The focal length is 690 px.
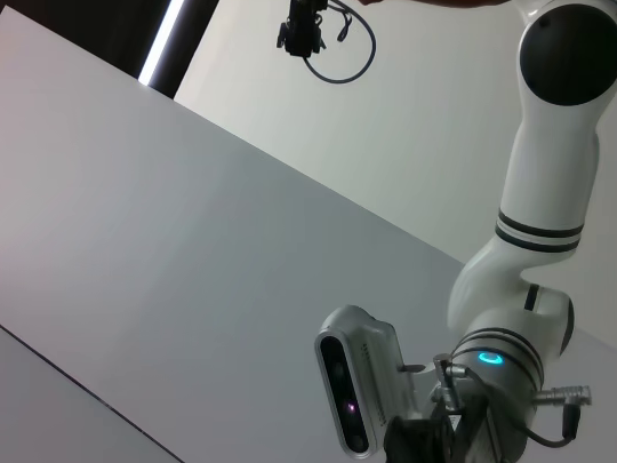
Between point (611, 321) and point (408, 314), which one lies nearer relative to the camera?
point (408, 314)

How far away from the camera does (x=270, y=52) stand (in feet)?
7.480

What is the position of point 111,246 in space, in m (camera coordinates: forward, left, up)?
(0.892, 0.255, -0.019)

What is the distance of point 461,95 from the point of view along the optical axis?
6.667 ft

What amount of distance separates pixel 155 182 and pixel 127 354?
8.77 inches

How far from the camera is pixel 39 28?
0.946 meters

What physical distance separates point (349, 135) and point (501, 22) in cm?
52.8

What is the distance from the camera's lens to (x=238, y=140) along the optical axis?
0.876 meters

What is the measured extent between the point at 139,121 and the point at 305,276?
11.82 inches

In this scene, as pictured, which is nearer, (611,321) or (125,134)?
(125,134)

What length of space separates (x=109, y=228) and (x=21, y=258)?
0.420ft

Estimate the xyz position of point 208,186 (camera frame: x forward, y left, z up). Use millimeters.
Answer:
(877, 127, 57)

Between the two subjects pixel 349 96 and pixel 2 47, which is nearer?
pixel 2 47

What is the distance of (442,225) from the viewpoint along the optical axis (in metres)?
2.008

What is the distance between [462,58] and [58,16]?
1779mm

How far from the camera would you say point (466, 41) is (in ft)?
6.722

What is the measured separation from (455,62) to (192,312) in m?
1.444

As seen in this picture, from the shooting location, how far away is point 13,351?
0.868 m

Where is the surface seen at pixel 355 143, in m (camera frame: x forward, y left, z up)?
(2.118, -0.143, 0.267)

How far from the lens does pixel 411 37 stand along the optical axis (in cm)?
210.7

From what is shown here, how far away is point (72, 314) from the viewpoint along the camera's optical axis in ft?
2.915
